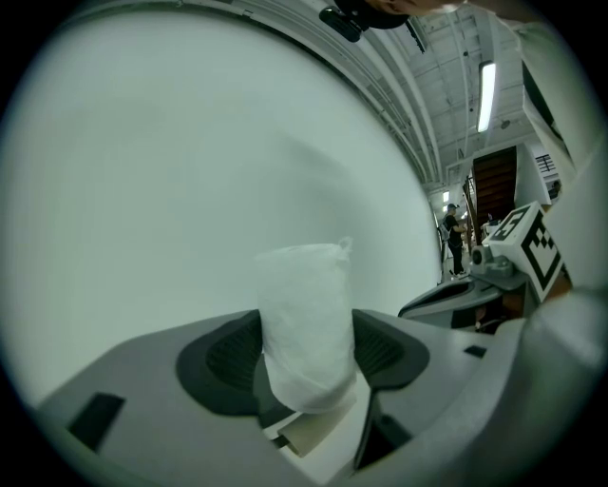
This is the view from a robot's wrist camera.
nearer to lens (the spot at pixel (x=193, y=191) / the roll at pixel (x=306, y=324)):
The roll at pixel (x=306, y=324)
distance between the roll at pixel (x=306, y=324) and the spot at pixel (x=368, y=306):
31.4 centimetres
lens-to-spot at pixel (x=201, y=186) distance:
15.4 centimetres
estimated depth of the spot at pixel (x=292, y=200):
24.1 centimetres
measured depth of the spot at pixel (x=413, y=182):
158.7 centimetres
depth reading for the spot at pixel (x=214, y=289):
14.4 centimetres
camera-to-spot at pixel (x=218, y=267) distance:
15.2 centimetres
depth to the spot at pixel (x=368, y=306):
32.1 centimetres
